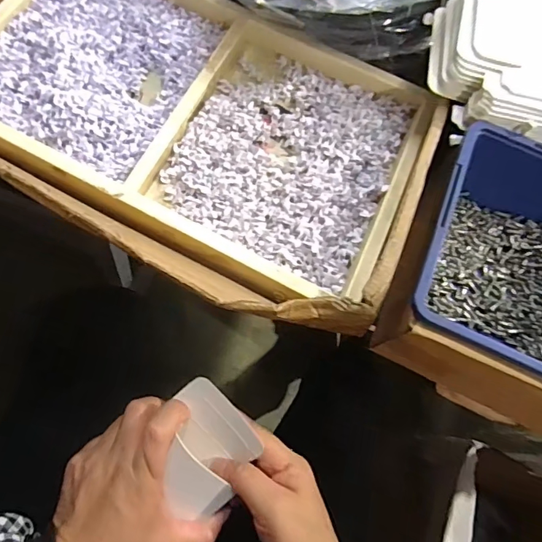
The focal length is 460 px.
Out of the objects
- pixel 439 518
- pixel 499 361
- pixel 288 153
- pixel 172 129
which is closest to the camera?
pixel 499 361

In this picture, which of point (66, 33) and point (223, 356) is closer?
point (66, 33)

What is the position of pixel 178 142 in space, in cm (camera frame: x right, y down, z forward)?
(-6.7, -9.2, 31.5)

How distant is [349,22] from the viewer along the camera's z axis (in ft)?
1.09

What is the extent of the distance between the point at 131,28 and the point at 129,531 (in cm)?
34.9

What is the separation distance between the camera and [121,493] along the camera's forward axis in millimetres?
286

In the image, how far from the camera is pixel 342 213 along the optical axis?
0.32m

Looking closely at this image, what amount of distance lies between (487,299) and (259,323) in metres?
0.77

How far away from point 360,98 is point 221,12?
0.429 ft

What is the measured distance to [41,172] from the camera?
281 mm

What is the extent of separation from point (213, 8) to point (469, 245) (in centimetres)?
26.6

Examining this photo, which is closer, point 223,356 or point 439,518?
point 439,518

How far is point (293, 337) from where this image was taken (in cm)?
106.9

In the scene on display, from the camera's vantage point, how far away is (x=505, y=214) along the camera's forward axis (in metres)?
0.35

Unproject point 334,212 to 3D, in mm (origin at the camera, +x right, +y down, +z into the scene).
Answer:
(40, -41, 320)

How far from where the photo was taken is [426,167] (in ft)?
1.01

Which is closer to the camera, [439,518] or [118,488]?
[118,488]

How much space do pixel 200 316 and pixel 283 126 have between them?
74.1 centimetres

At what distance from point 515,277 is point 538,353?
54 mm

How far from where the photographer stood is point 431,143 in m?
0.31

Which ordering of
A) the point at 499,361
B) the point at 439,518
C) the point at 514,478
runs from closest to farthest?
the point at 499,361 → the point at 439,518 → the point at 514,478

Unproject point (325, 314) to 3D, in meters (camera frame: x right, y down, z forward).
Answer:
(0.030, 0.025, 0.282)

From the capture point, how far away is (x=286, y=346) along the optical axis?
3.506 feet
